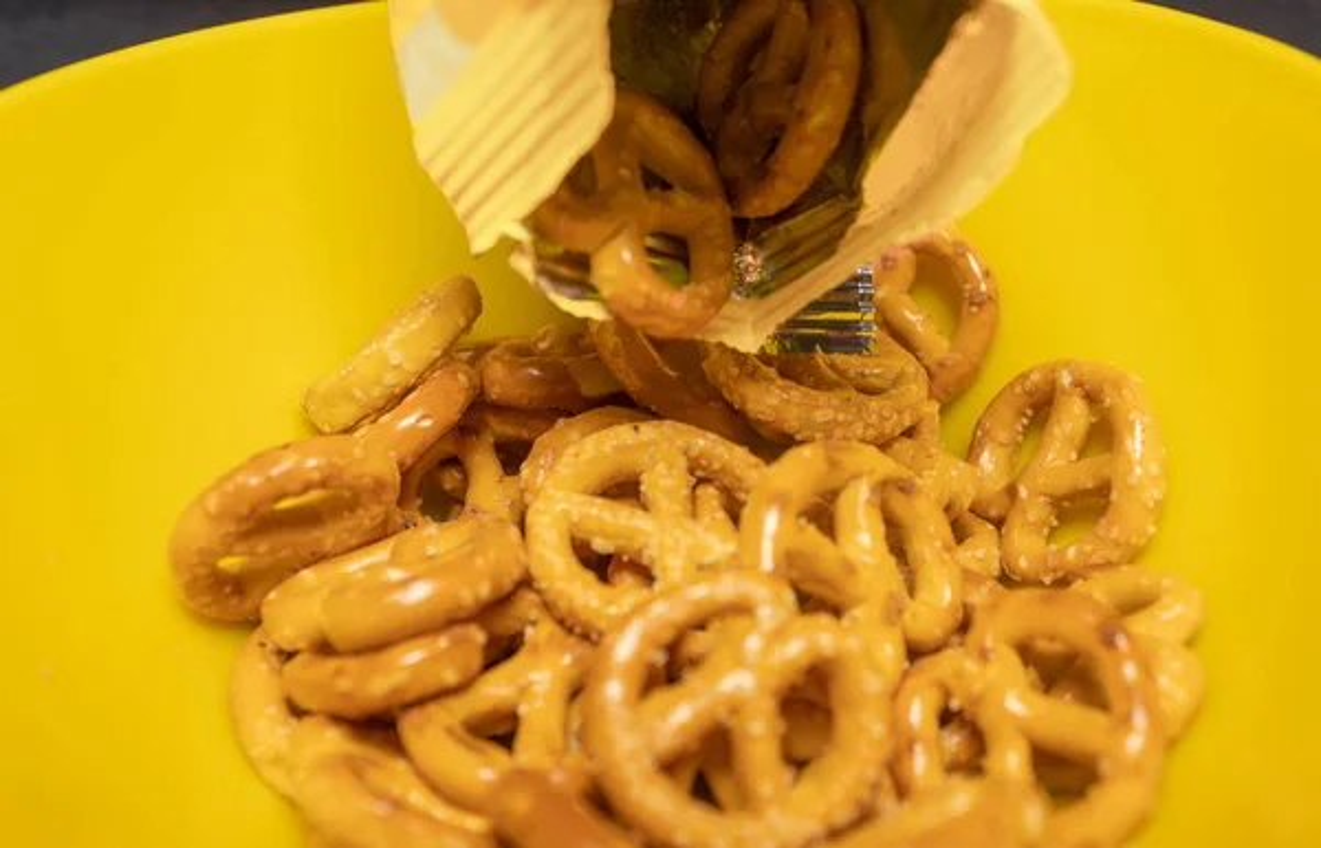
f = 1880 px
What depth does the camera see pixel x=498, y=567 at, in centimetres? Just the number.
31.7
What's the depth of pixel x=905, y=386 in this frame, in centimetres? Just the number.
36.3
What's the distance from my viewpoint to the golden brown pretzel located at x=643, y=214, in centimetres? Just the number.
31.2
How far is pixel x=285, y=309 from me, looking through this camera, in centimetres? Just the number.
37.9
